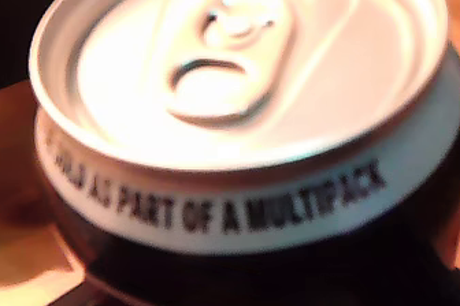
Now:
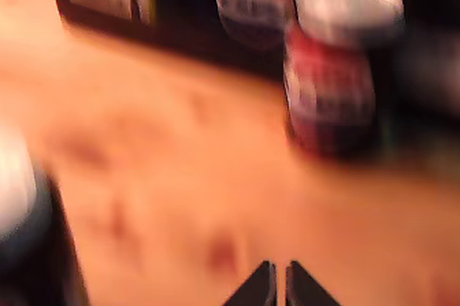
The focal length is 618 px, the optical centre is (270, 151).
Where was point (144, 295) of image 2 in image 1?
hidden
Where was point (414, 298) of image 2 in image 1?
out of view
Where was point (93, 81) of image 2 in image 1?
out of view
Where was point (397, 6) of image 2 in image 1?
out of view
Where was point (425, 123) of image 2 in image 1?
out of view
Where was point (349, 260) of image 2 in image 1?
out of view
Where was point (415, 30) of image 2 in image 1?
out of view
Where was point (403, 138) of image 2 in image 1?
out of view
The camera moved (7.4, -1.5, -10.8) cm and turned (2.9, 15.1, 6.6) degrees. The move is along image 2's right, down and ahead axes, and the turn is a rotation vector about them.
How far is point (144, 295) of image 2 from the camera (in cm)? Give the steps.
Match in image 1: hidden, so can't triangulate
Estimated depth ≈ 31.4 cm
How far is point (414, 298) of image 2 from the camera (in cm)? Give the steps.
Match in image 1: out of view, so can't triangulate
Estimated depth ≈ 31.8 cm
